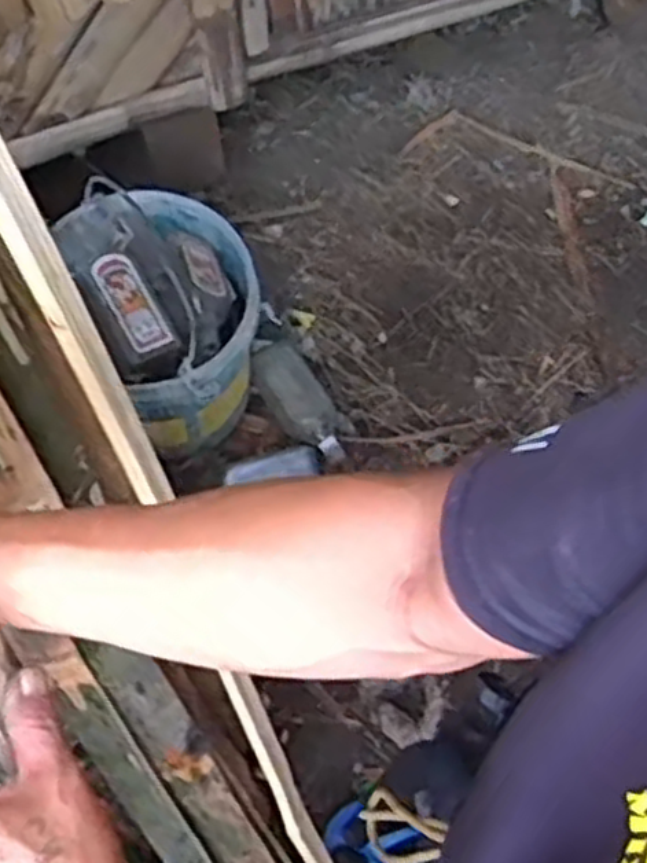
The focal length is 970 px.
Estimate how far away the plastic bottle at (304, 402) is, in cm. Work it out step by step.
Edge pixels: (259, 341), (341, 461)
Physical span ≈ 23.6 cm
Span in the image = sqrt((341 - 259)^2 + (461 - 341)^2) = 145 px
Depth = focal length * physical span / span in the image = 970 * 23.6 / 145 = 157.9 cm
